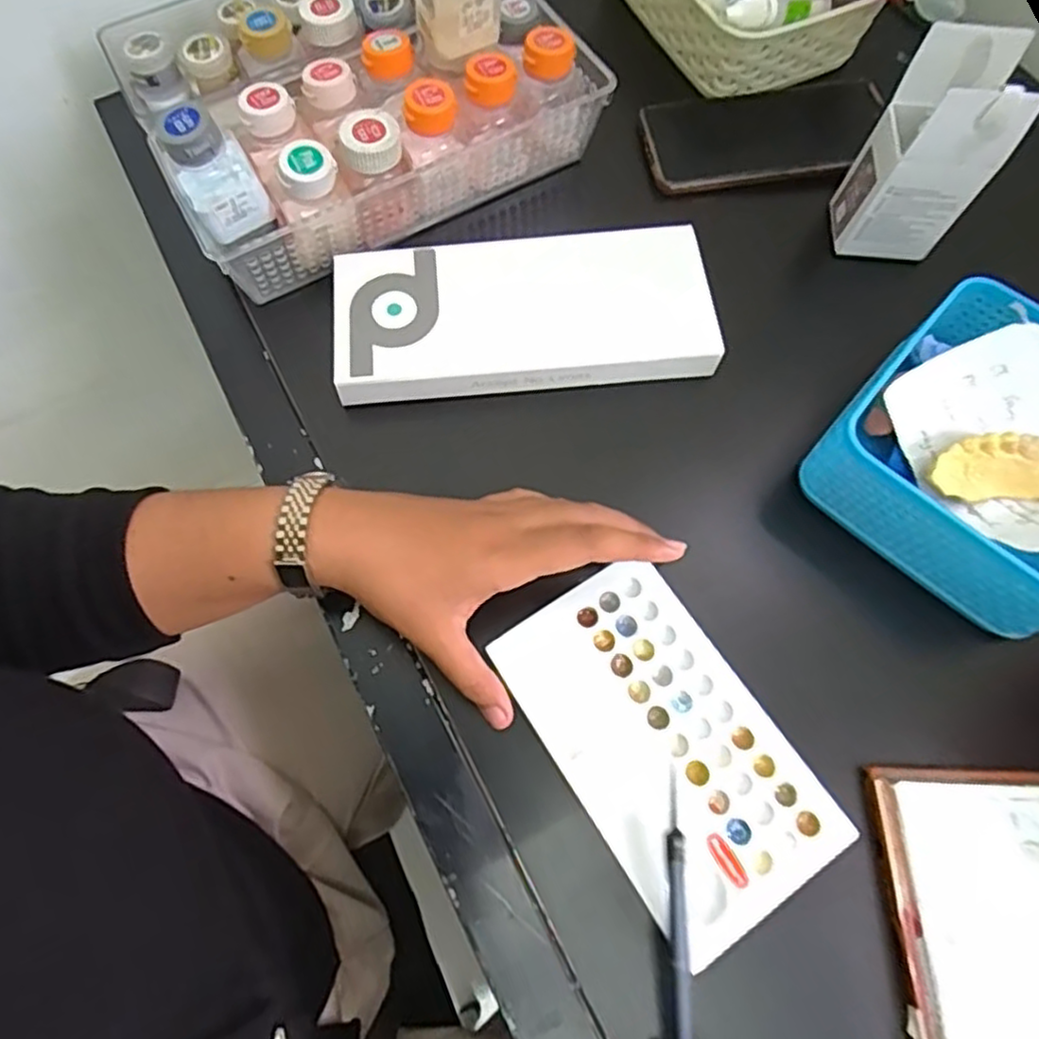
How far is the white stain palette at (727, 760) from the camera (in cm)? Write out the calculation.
Opposite edges: (548, 603), (780, 906)
Actual span: about 17.5 cm
Span in the image = sqrt((780 - 548)^2 + (906 - 603)^2) = 382 px
Focal length: about 690 px
Distance = focal length * actual span / span in the image = 690 * 17.5 / 382 = 31.6 cm
